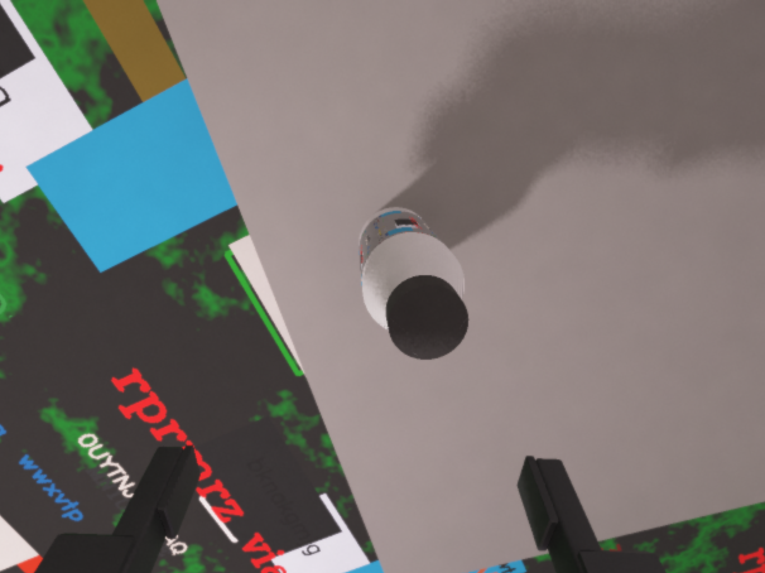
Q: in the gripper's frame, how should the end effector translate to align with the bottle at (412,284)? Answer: Roughly 1.8 centimeters to the right and 3.3 centimeters up.
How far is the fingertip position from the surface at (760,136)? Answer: My estimate: 31.9 centimeters.
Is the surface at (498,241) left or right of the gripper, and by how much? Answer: Roughly 8.6 centimeters to the right for the surface at (498,241).
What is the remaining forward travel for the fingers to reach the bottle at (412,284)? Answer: About 5.4 centimeters, forward only.
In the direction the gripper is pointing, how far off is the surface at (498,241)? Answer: About 18.1 centimeters, forward only.
